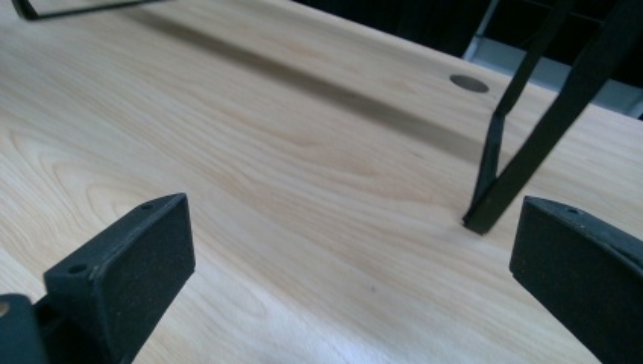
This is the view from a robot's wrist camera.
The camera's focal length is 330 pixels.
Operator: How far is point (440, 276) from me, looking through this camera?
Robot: Point (440, 276) sits about 17.7 centimeters away.
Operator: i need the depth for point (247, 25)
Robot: About 42.7 centimeters.
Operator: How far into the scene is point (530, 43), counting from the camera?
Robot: It's about 158.0 centimeters away.
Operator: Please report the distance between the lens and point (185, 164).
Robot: It's 21.0 centimeters away.
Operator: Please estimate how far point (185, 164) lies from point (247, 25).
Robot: I'd say 29.0 centimeters.
